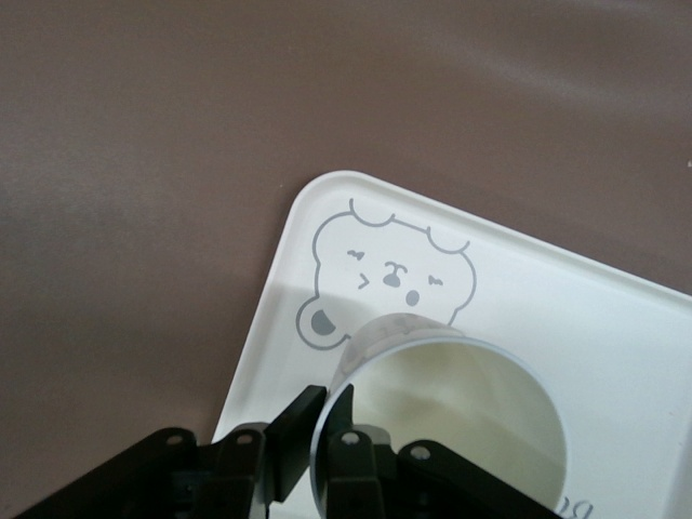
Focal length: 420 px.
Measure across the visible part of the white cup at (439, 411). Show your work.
Physical span ≈ 8.1 cm
Edge pixels: (320, 416), (555, 408)
Apparent span = √((555 − 320)² + (416 − 408)²) = 235 px
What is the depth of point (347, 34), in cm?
25.1
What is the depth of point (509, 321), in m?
0.26
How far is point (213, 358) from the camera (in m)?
0.24
